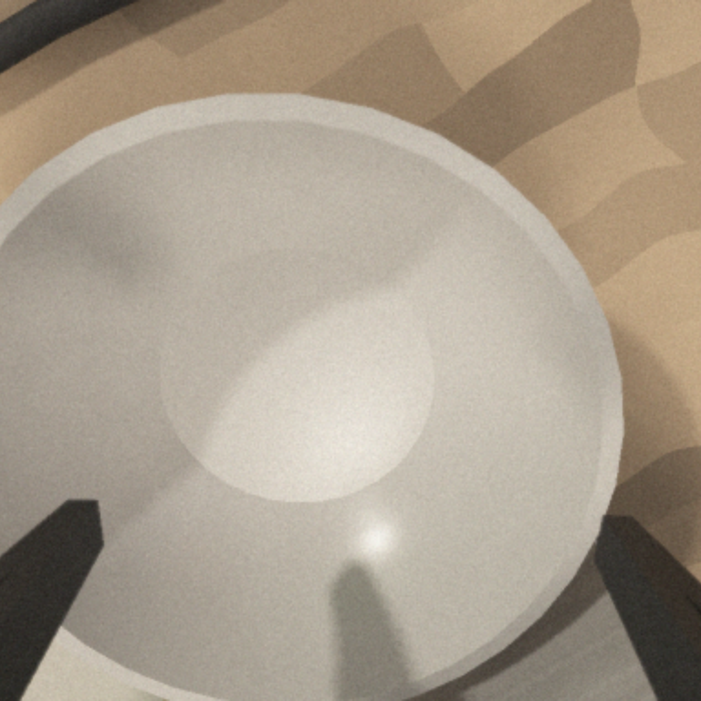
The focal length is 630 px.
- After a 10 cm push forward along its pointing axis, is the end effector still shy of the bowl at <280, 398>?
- No
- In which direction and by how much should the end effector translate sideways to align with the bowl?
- Left by 1.5 cm
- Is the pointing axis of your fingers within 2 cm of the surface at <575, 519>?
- No
